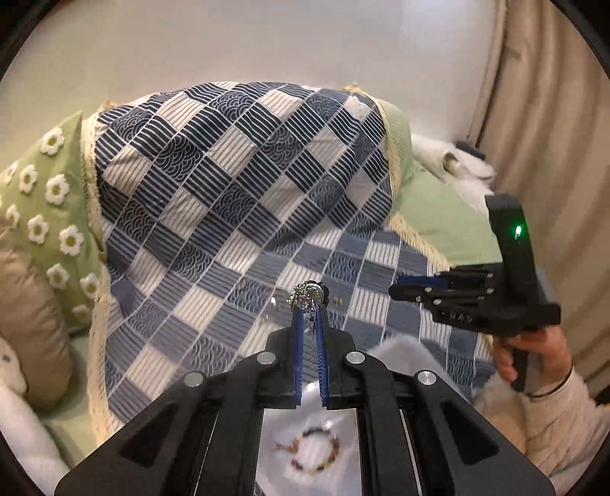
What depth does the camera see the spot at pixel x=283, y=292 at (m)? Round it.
0.44 m
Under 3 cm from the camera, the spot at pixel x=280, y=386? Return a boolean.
false
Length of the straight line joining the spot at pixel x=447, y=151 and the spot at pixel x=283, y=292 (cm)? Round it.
74 cm
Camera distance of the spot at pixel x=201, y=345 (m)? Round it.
0.34 m
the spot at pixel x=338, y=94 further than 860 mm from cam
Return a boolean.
false
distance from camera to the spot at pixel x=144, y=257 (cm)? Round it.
39 cm
